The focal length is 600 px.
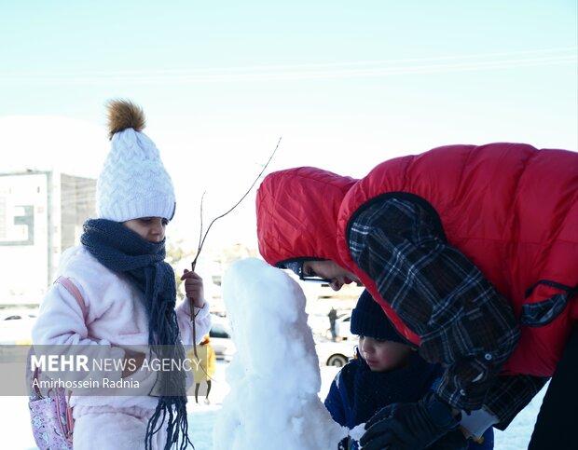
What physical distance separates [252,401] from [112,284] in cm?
128

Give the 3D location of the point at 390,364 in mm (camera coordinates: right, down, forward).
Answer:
(363, 502, 2141)

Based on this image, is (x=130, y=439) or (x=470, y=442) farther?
(x=130, y=439)

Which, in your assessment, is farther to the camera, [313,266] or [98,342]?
[98,342]

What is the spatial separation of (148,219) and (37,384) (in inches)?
33.1

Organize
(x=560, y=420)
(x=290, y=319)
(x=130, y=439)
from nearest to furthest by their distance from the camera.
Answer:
(x=560, y=420)
(x=290, y=319)
(x=130, y=439)

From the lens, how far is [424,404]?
1.46 metres

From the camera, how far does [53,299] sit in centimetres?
234

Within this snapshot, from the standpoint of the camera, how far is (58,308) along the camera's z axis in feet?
7.62

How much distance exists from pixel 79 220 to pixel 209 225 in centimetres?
2040

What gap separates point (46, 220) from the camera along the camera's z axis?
19.9m

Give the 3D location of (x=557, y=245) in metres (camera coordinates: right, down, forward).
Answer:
(0.56, 0.04, 1.25)

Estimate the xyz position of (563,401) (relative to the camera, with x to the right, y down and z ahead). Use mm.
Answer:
(579, 372, 1259)

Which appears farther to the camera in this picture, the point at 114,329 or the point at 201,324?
the point at 201,324

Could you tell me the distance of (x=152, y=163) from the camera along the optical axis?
9.04 feet

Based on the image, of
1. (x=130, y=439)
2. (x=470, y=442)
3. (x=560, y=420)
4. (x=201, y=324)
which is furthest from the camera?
(x=201, y=324)

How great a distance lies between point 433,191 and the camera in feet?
4.46

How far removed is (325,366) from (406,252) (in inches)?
353

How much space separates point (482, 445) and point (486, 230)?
100 centimetres

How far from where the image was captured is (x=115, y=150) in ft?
8.86

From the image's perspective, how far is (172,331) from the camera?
8.61 feet

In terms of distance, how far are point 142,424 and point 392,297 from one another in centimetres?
152

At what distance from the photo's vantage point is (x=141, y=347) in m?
2.52
